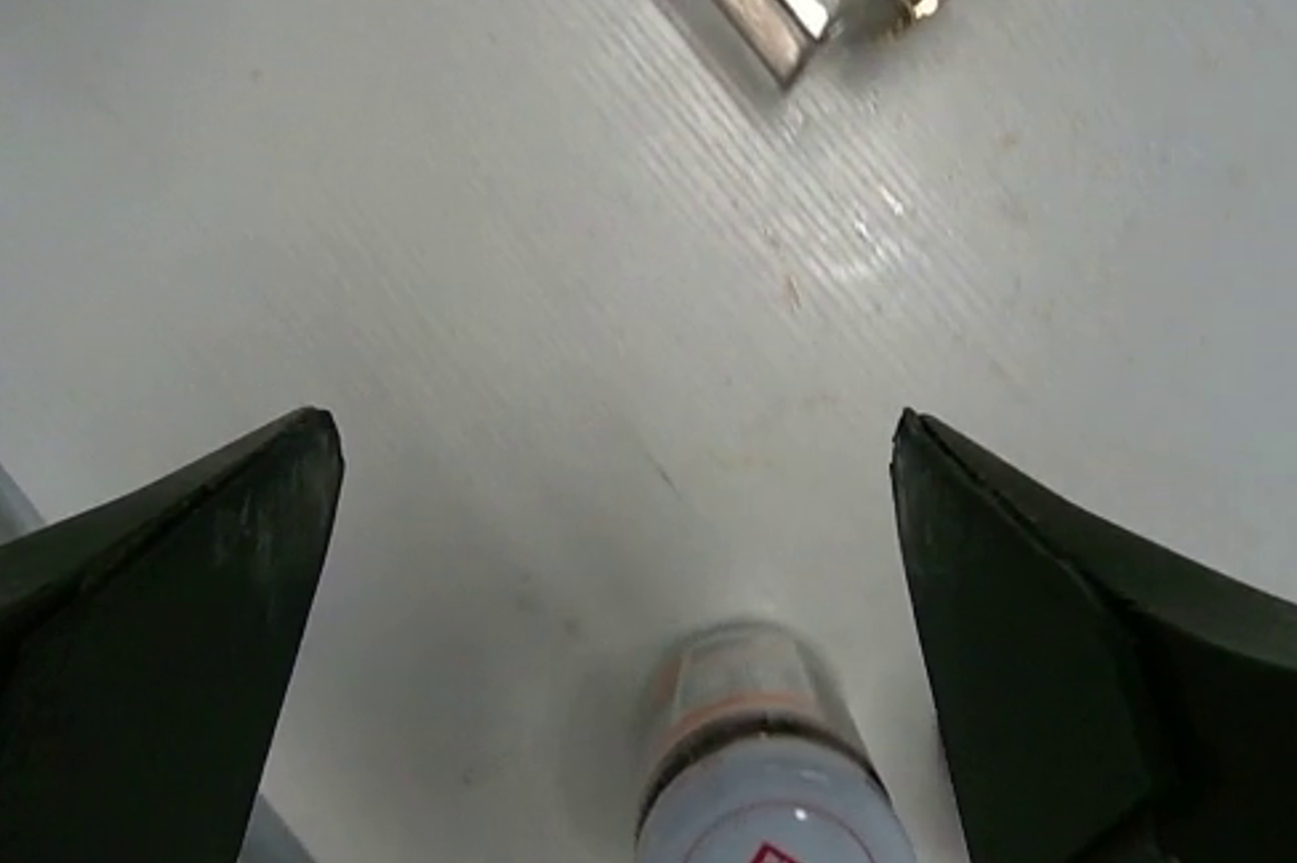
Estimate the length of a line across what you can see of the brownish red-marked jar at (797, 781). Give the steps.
Real size ≈ 5.3 cm
Endpoints: (645, 781), (880, 781)
Apparent size = 880 - 645 = 235 px
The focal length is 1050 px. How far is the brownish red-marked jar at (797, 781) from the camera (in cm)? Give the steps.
Distance = focal length · real size / apparent size = 1050 · 5.3 / 235 = 23.7 cm
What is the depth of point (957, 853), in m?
0.314
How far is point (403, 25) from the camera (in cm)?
31.1
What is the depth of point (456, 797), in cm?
31.3
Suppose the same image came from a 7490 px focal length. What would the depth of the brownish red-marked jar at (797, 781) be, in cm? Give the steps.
Distance = focal length · real size / apparent size = 7490 · 5.3 / 235 = 168.9 cm
